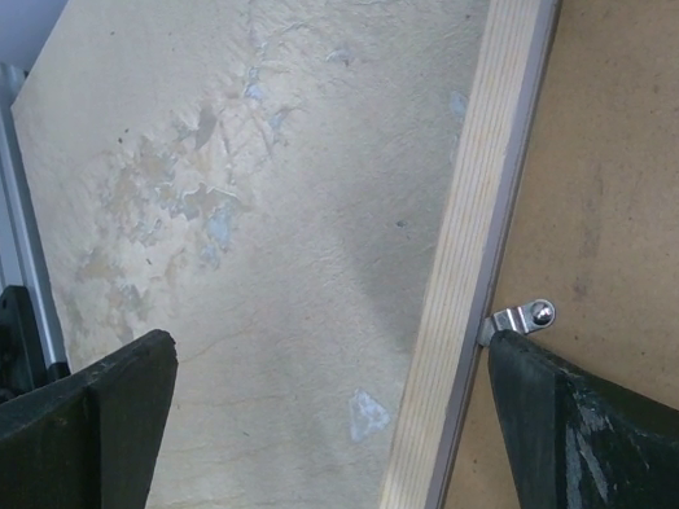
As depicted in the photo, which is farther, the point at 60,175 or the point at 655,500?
the point at 60,175

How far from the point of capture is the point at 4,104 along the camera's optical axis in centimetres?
43.6

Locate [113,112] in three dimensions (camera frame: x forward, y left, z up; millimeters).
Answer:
(322, 128, 81)

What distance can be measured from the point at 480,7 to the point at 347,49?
5.3 cm

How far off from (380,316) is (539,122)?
0.258 ft

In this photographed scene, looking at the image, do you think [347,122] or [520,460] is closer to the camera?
[520,460]

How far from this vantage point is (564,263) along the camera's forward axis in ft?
0.49

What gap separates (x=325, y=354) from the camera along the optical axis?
205mm

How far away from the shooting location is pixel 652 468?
7.3 centimetres

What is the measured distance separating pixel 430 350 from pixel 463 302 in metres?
0.02

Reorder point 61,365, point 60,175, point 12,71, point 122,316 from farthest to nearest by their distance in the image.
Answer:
point 12,71, point 60,175, point 61,365, point 122,316

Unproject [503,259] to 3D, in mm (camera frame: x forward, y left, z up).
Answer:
(161, -47, -2)

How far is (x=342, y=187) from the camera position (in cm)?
20.8

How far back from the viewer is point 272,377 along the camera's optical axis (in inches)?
8.67

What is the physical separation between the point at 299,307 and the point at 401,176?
0.206 feet

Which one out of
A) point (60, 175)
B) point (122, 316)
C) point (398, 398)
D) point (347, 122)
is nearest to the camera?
point (398, 398)

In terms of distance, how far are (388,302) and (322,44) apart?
10.6 cm

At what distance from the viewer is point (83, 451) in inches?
3.71

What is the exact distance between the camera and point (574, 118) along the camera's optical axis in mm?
154

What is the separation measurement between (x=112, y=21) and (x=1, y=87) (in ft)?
0.56

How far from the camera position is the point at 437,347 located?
15.7cm

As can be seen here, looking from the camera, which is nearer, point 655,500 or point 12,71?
point 655,500

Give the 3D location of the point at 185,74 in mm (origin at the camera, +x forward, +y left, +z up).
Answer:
(280, 75, 88)
